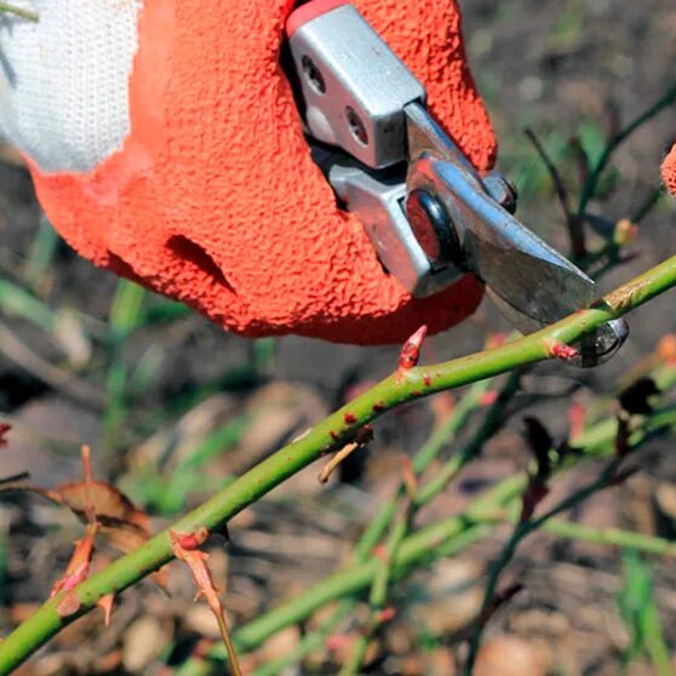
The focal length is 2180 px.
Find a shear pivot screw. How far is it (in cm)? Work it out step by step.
Position in the image: (431, 228)
Edges: (413, 190), (448, 262)
Span in the image = √((448 − 413)² + (262 − 190)²) = 80 px
Real span ≈ 1.9 cm
Depth = focal length × real span ÷ span in the image = 2180 × 1.9 ÷ 80 = 51.8 cm
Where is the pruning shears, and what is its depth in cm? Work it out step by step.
Position in the image: (424, 182)
Edges: (290, 18), (588, 364)
Span in the image = √((588 − 290)² + (364 − 18)²) = 457 px
Real span ≈ 10.9 cm
Depth = focal length × real span ÷ span in the image = 2180 × 10.9 ÷ 457 = 52.0 cm
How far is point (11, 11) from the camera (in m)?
0.536
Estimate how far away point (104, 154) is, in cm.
53.2
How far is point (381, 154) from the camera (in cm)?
52.9
